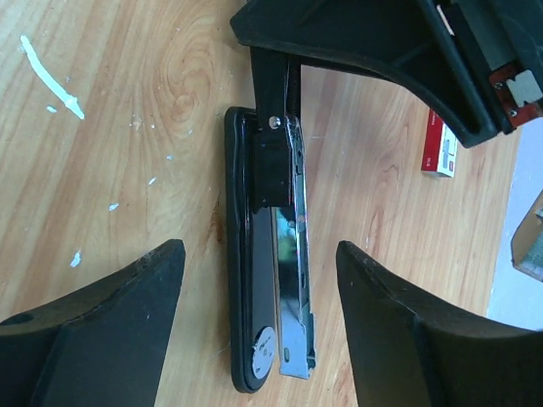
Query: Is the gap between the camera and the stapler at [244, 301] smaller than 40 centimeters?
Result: Yes
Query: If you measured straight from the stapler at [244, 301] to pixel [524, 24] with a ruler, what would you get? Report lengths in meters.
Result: Roughly 0.165 meters
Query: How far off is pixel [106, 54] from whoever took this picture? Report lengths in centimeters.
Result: Roughly 15.8 centimeters
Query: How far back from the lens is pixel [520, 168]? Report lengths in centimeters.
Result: Roughly 55.7 centimeters
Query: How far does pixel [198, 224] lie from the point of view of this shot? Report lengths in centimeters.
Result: Roughly 19.7 centimeters
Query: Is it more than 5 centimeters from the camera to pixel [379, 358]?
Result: Yes
